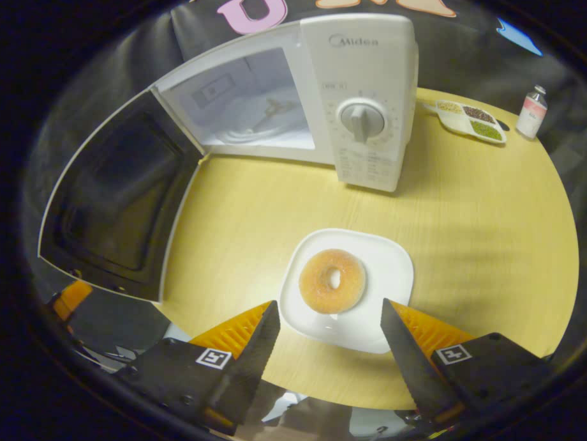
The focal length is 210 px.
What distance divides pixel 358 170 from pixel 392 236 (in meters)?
0.10

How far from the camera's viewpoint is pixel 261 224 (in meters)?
0.30

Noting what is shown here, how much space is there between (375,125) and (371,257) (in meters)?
0.16

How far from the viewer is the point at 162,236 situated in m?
0.35

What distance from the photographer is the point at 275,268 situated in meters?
0.26

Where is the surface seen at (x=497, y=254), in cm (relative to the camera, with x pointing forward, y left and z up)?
(15.5, -25.1, -4.8)

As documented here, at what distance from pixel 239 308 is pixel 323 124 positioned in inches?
11.56

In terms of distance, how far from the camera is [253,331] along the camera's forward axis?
103mm

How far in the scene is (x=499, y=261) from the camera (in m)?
0.15

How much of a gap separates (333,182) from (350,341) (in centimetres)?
24.1

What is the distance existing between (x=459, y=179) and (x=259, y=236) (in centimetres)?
31.3

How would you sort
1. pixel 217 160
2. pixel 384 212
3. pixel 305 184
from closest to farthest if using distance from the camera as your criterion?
pixel 384 212 < pixel 305 184 < pixel 217 160

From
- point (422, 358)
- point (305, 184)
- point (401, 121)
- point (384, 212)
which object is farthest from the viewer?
point (305, 184)

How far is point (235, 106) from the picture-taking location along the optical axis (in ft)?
1.38

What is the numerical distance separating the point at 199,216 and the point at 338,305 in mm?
300

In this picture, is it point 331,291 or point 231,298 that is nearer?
point 331,291

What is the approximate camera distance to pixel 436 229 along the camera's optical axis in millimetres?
205

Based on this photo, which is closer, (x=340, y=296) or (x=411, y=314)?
(x=411, y=314)

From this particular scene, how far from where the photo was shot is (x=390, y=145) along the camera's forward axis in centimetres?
17.1

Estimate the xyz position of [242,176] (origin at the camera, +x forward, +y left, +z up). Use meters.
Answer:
(0.367, 0.098, 0.092)

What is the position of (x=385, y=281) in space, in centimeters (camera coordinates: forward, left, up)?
(19.4, -9.6, -7.5)

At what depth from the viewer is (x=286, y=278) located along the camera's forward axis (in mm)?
234
